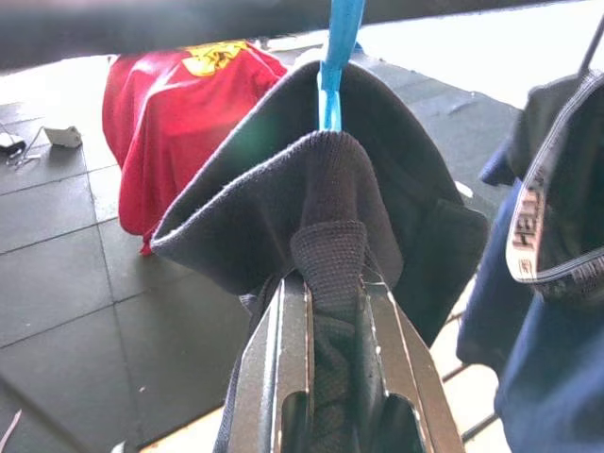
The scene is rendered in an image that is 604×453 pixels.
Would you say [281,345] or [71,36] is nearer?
[281,345]

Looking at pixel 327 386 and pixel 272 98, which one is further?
pixel 272 98

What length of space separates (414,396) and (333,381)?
2.0 cm

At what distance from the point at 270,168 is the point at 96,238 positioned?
1.374 m

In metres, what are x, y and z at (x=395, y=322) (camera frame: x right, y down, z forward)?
(0.018, 0.019, 0.075)

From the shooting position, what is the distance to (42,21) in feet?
0.426

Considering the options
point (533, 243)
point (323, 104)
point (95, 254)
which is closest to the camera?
point (323, 104)

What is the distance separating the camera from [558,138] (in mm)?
398

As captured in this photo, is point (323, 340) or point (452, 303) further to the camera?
point (452, 303)

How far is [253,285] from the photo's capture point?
0.127 metres

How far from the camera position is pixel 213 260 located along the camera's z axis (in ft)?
0.395

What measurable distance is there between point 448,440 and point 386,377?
0.013m

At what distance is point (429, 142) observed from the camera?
0.471 feet

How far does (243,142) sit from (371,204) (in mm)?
61

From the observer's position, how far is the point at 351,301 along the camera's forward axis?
8.2cm

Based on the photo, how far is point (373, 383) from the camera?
0.069 meters

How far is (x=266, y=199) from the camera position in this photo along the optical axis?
10.5 centimetres

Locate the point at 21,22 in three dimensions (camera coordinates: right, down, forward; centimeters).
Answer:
(-10.9, -7.8, 14.7)

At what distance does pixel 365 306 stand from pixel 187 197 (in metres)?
0.087

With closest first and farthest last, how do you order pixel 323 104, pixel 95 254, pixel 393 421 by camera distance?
pixel 393 421
pixel 323 104
pixel 95 254

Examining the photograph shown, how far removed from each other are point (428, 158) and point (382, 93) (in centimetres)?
3.1

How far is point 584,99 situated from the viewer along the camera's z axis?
0.371 meters

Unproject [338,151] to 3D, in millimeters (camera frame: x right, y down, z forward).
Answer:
(8, -17, 89)
